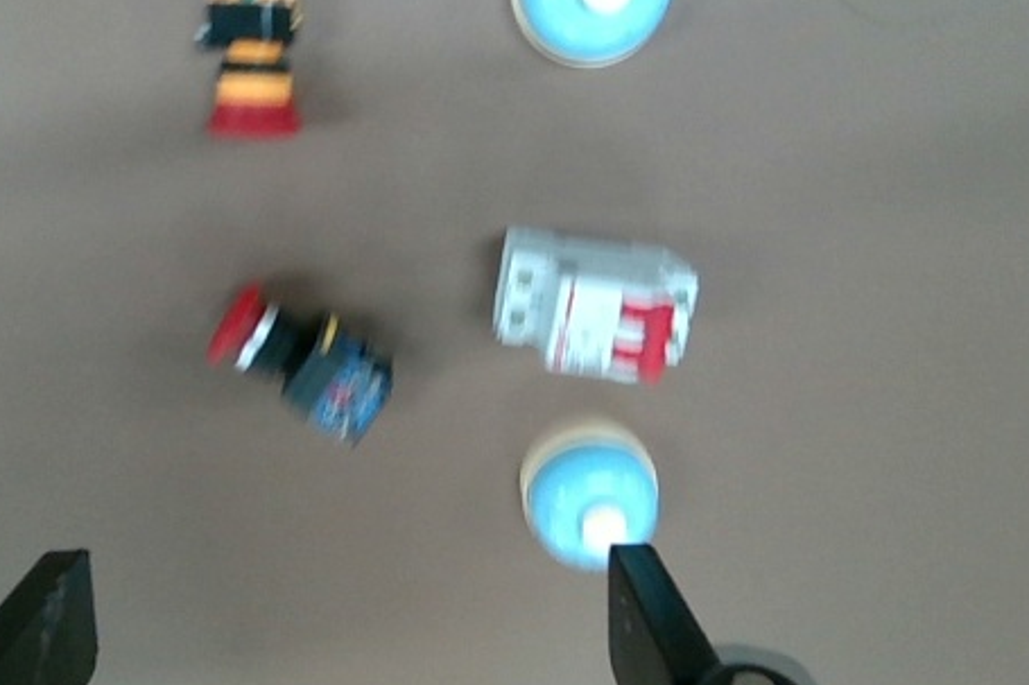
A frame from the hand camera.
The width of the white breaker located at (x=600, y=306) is 7.8 cm.
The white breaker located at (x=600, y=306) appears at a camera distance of 33.3 cm.
